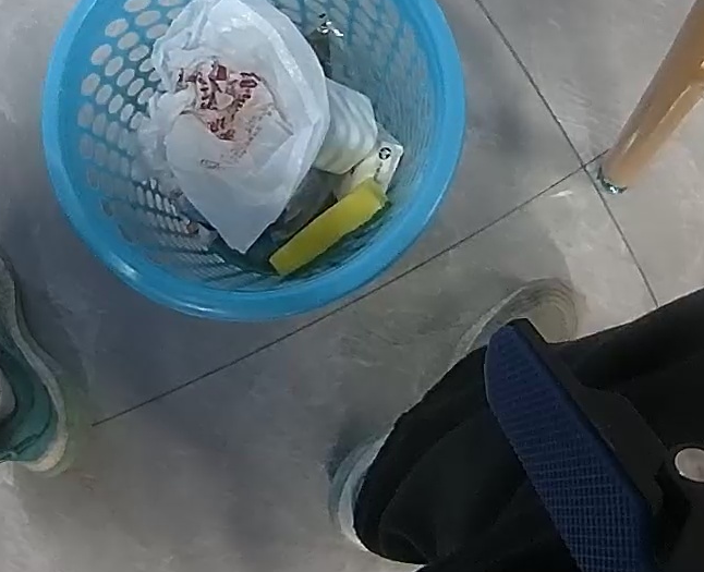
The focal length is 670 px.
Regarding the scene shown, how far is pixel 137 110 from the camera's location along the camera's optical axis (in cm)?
48.0

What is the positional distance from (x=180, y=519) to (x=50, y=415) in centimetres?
16.3

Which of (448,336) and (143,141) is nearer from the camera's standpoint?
(143,141)

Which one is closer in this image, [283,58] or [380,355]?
[283,58]

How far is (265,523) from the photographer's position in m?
0.618

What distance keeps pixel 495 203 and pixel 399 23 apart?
25.3 centimetres

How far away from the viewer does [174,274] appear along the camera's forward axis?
1.317 ft

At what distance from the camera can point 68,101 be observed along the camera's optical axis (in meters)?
0.398

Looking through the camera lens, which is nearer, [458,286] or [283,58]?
[283,58]

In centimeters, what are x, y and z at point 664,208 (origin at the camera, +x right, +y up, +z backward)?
(32.3, 6.3, -63.6)

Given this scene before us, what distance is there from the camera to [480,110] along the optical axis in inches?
25.28

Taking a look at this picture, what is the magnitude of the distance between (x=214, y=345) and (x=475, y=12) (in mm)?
425

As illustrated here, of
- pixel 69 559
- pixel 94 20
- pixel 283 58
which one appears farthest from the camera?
pixel 69 559

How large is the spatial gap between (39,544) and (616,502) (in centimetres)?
68.3

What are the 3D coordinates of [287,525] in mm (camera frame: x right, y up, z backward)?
(-53, -232, -618)

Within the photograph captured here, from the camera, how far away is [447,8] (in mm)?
649

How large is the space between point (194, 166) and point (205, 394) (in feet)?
0.858

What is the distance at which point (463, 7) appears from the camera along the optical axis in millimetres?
649

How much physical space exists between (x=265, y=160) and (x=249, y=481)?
0.327 meters

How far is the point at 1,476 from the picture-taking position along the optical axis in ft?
2.032

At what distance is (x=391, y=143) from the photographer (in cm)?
51.3

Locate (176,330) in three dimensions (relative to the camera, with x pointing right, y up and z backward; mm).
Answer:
(-166, -45, -630)

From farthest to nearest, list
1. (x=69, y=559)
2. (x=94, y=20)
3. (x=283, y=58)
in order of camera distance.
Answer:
(x=69, y=559) → (x=283, y=58) → (x=94, y=20)
